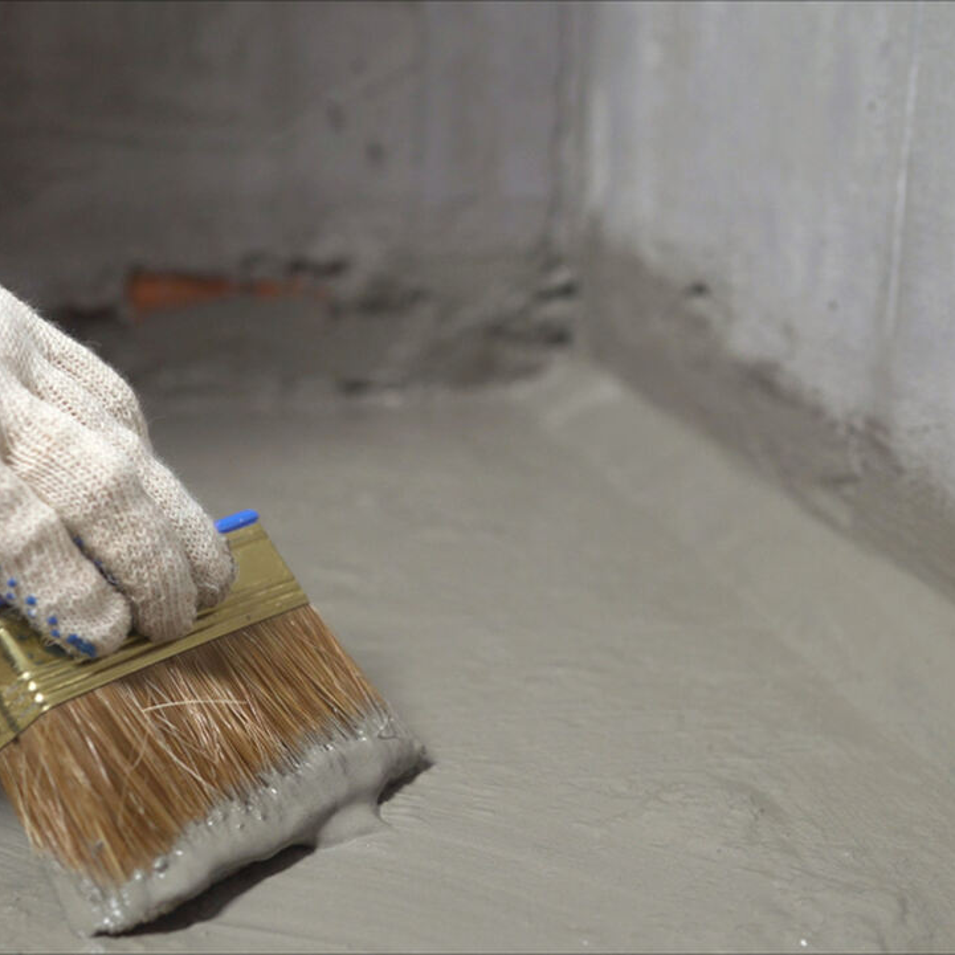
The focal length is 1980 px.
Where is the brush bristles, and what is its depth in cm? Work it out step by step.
Pixel: (178, 743)
Edge pixels: (21, 821), (347, 658)
Span in the image = √((347 - 21)² + (821 - 658)²) = 364 px
True span ≈ 10.0 cm
Depth = focal length × true span / span in the image = 1980 × 10.0 / 364 = 54.4 cm
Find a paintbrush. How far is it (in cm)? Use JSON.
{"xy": [166, 717], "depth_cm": 54.9}
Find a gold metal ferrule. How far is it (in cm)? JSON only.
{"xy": [54, 677], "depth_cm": 53.7}
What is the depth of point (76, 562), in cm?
53.3
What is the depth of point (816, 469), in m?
0.772
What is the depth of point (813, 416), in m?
0.773
